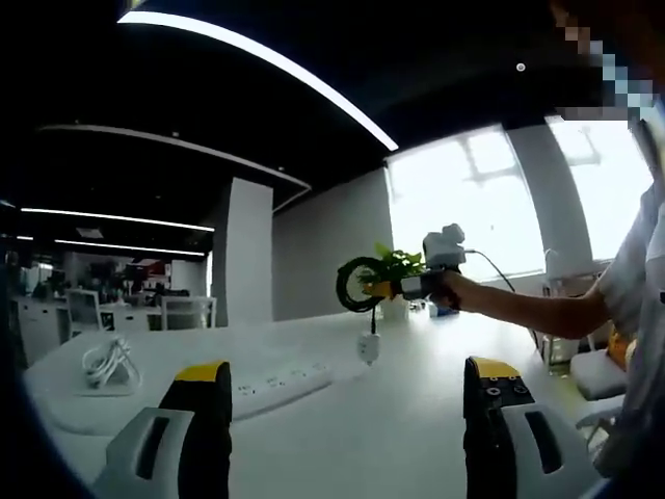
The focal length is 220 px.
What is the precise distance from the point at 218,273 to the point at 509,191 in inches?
143.44

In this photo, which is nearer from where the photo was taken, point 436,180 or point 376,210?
point 436,180

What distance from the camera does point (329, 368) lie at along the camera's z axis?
0.327 m

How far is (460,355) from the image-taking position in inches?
14.89

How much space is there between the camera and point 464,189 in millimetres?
2043

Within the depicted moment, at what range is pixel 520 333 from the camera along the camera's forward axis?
0.411 meters

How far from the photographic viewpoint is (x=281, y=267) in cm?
372.5

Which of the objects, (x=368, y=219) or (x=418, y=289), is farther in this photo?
(x=368, y=219)

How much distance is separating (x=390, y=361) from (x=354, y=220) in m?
2.573

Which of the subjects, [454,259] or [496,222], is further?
[496,222]

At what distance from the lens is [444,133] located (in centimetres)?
209.2

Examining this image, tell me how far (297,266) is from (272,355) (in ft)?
9.914

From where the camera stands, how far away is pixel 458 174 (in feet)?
6.821

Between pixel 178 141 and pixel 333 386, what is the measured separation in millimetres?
2992

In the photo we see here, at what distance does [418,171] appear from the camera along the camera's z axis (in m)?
2.401

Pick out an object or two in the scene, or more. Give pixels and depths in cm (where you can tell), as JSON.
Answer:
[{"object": "white desk", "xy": [395, 437], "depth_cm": 16.0}, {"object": "power strip", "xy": [272, 382], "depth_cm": 26.2}, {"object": "black cable coil", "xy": [356, 284]}]

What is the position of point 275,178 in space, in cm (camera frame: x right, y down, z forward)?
(-101.8, -126.5, 309.8)

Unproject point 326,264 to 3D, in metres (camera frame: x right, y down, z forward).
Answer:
(-0.219, 0.051, 3.095)
